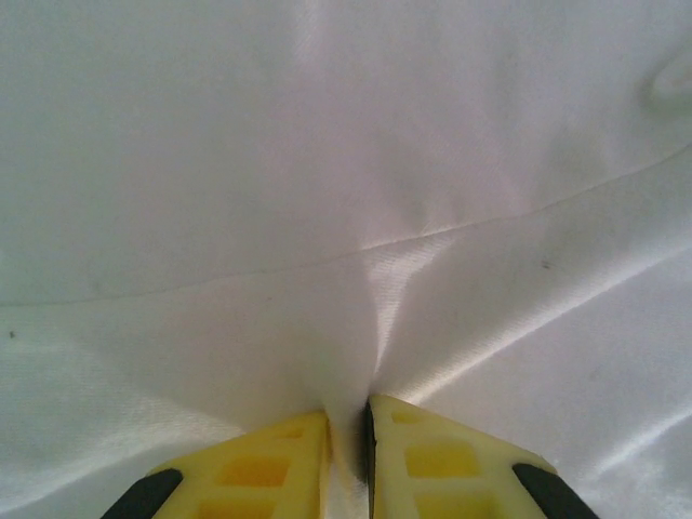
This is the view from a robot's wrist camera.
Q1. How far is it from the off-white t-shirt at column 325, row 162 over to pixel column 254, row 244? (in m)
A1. ~0.021 m

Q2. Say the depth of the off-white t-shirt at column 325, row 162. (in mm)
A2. ~82 mm

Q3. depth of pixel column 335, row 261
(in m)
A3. ~0.087 m

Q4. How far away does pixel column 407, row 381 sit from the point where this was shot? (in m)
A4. ~0.093 m

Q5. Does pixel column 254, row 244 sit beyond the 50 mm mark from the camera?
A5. yes

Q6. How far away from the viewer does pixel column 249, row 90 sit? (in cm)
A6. ~7.8 cm

